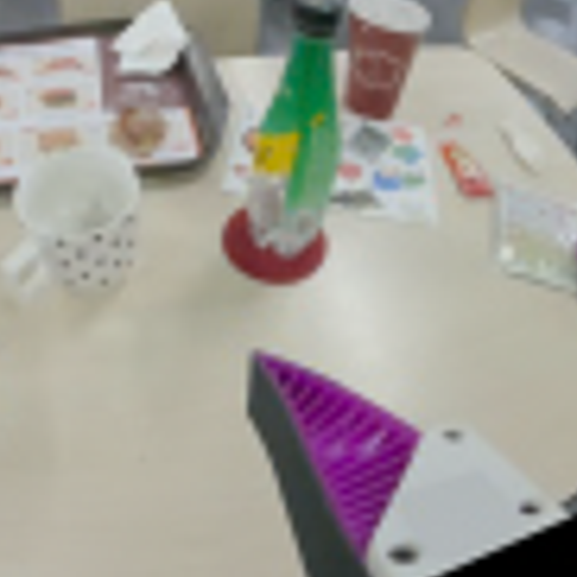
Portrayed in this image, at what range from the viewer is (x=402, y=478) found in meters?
0.101

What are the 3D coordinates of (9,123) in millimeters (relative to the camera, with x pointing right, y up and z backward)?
(-285, 166, -500)

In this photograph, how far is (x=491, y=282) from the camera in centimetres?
48.0

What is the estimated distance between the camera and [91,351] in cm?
38.3

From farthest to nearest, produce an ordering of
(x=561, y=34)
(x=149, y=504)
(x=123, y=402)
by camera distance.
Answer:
(x=561, y=34) > (x=123, y=402) > (x=149, y=504)

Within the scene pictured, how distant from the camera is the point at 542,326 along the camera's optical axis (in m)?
0.458

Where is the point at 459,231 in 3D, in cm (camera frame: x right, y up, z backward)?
(16.6, 4.5, -51.1)

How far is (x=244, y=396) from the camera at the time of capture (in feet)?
1.261

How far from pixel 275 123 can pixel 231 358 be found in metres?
0.168

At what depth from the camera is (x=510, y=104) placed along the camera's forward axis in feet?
2.169

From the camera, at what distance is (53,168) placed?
385 mm

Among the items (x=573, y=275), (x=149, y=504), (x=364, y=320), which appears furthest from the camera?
(x=573, y=275)

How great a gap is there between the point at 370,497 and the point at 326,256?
1.239 feet

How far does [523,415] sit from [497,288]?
0.404ft

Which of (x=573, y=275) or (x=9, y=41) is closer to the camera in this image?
(x=573, y=275)

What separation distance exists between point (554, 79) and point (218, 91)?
124.2 cm

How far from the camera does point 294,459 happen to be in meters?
0.116

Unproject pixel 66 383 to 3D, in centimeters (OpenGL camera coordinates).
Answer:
(-14.9, -7.2, -36.5)

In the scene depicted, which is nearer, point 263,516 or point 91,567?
point 91,567

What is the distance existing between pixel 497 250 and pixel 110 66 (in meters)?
0.471

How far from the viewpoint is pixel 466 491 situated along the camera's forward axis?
0.092 meters

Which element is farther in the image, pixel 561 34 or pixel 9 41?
pixel 561 34

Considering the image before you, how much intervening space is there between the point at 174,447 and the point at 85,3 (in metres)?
0.688
